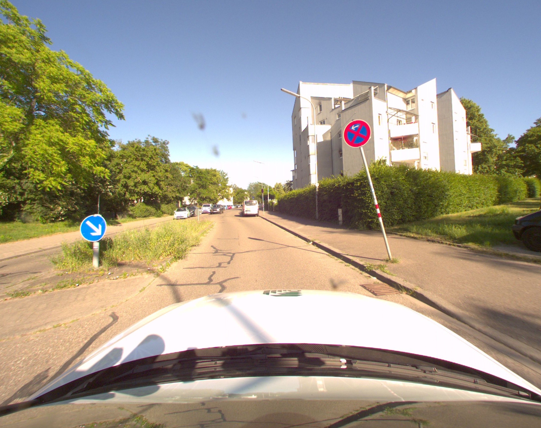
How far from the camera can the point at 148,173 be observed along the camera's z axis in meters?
31.9

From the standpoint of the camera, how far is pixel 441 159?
110ft

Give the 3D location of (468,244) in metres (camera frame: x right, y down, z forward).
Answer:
(5.08, 0.75, 5.86)

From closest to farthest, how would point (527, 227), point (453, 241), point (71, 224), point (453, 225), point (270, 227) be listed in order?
point (527, 227)
point (453, 241)
point (453, 225)
point (270, 227)
point (71, 224)

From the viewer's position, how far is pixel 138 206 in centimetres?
2952

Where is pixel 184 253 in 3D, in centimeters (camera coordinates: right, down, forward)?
(-238, 107, 666)

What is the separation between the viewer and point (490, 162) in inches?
1744

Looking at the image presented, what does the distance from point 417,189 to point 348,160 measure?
1751 cm

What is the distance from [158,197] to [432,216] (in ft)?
108

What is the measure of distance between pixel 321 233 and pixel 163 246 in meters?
6.10

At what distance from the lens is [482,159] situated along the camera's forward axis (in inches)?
1752

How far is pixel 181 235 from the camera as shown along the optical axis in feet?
23.1

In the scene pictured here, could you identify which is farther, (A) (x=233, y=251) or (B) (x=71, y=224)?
(B) (x=71, y=224)

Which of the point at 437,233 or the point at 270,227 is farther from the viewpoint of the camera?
the point at 270,227

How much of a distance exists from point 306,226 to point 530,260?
9293mm

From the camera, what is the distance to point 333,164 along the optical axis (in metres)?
32.7

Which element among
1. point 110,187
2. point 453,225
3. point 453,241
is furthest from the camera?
point 110,187

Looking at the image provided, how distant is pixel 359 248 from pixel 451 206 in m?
10.1

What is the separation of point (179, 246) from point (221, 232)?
648 cm

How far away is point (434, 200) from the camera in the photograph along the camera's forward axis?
11.3 m

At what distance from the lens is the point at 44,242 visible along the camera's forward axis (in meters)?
12.2

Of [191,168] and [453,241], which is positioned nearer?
[453,241]

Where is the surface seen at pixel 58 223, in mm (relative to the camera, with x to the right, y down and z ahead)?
(-15979, 672, 18376)
